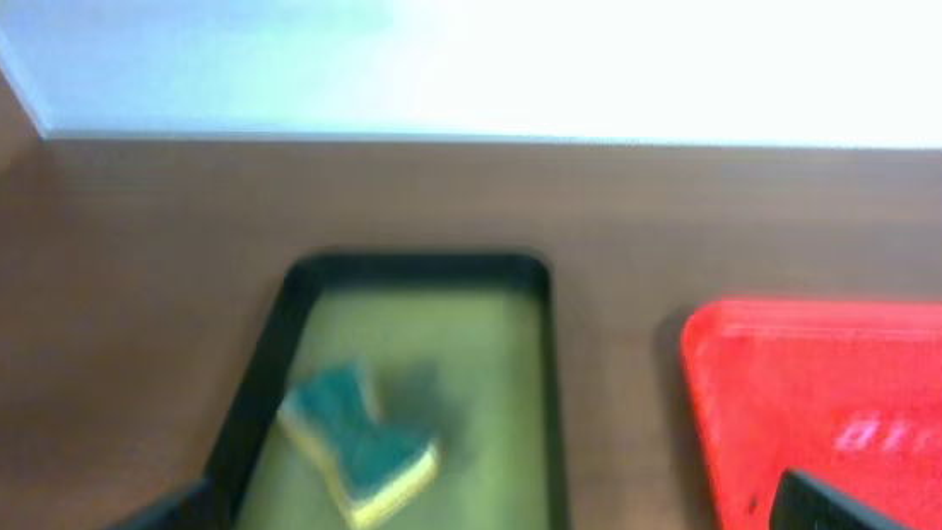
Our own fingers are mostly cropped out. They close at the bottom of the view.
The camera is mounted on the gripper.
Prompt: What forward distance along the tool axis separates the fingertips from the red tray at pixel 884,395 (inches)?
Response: 8.9in.

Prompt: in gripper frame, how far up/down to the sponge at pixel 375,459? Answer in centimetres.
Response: Down by 12.9cm.

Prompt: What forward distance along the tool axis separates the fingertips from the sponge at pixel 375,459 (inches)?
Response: 6.2in.

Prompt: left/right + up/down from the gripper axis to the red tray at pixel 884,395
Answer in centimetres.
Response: Right by 24.8cm; down by 13.6cm.

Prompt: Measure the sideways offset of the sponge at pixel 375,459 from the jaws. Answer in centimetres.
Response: Left by 6.8cm.

